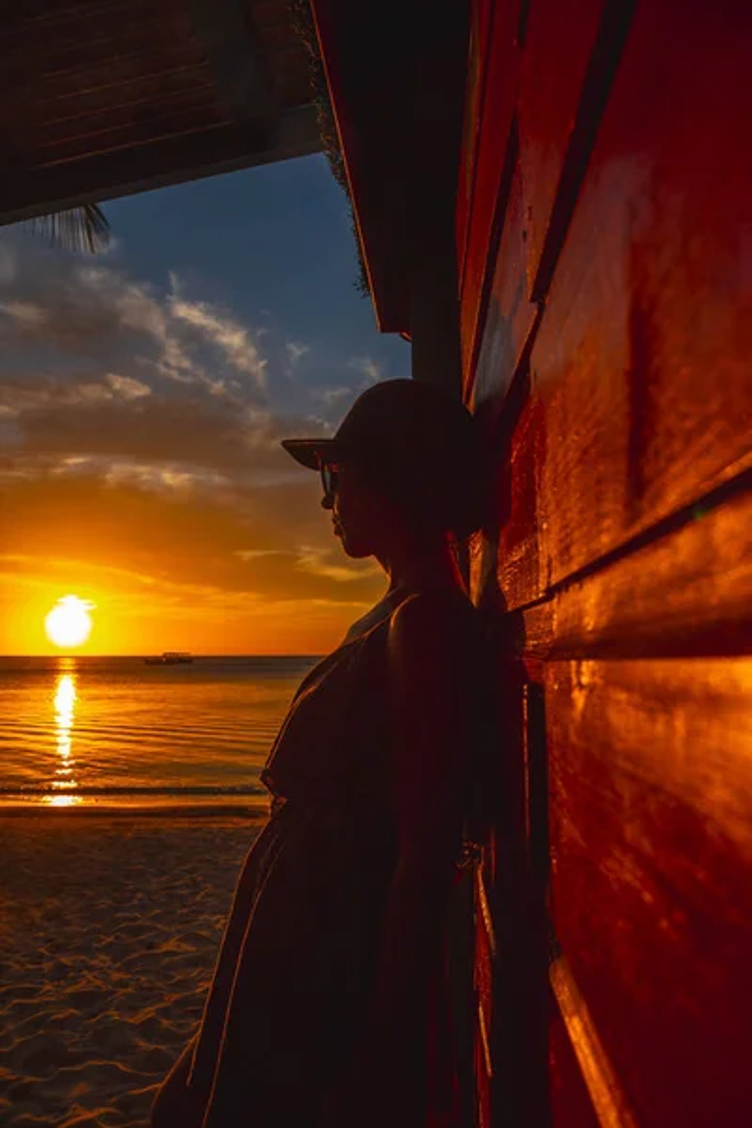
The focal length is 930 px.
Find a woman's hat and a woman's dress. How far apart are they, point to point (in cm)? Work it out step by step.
Woman's hat: at (410, 452), depth ≈ 115.8 cm
Woman's dress: at (316, 916), depth ≈ 101.9 cm
Difference across the image ≈ 53.7 cm
Depth difference = 115.8 − 101.9 = 13.9 cm
Distance = √(difference across the image² + depth difference²) = √(53.7² + 13.9²) = 55.5 cm
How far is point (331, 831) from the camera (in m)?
1.039
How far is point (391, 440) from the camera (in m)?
1.177
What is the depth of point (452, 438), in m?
1.187
